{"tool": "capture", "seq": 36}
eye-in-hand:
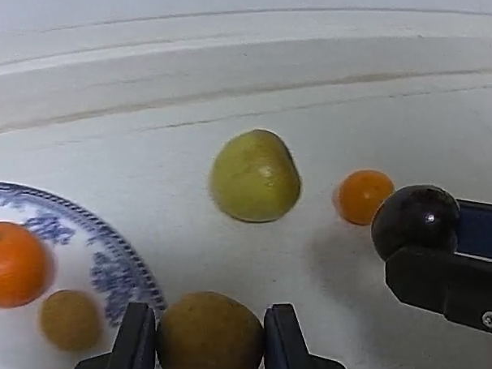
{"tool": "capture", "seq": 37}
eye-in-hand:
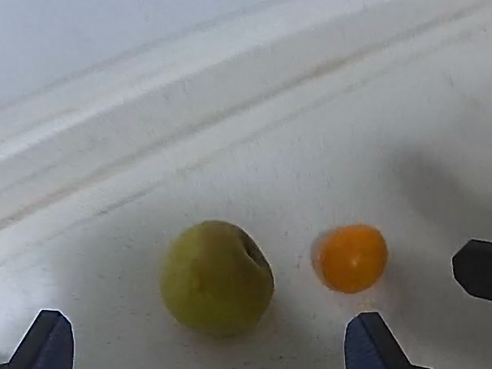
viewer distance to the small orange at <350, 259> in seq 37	21.7 centimetres
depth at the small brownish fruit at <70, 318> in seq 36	19.9 centimetres
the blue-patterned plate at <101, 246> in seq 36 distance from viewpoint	24.0 centimetres
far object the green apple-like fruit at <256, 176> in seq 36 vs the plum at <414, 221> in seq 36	the green apple-like fruit
